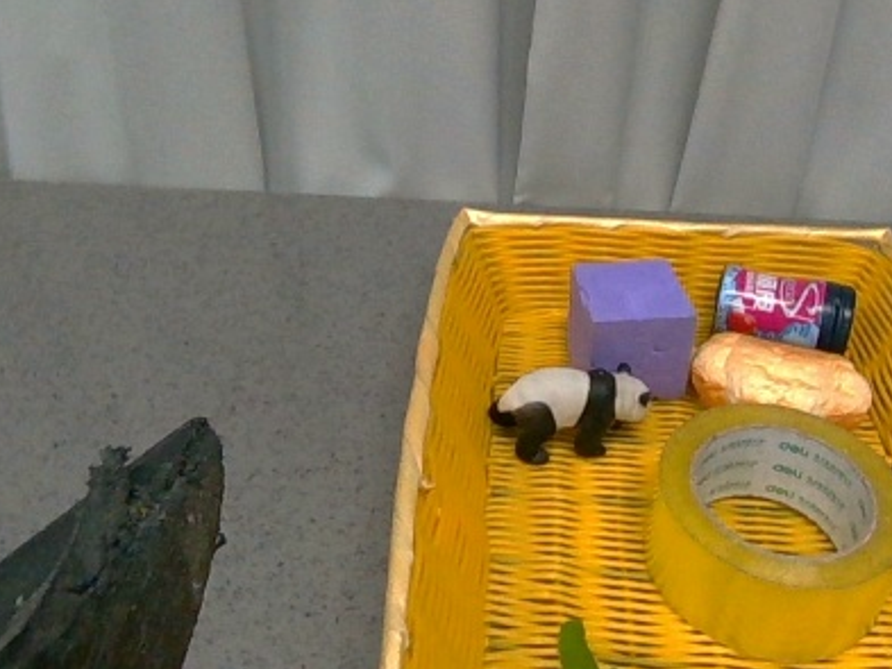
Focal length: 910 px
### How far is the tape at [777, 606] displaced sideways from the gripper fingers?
10.0 centimetres to the right

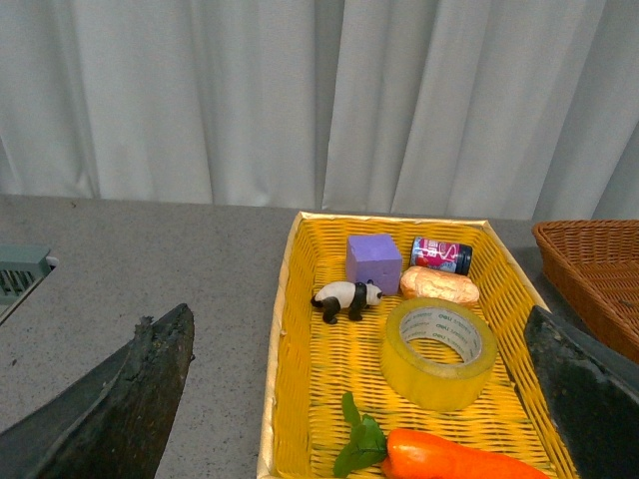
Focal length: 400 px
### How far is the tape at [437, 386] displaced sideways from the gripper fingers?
10.0 centimetres to the right

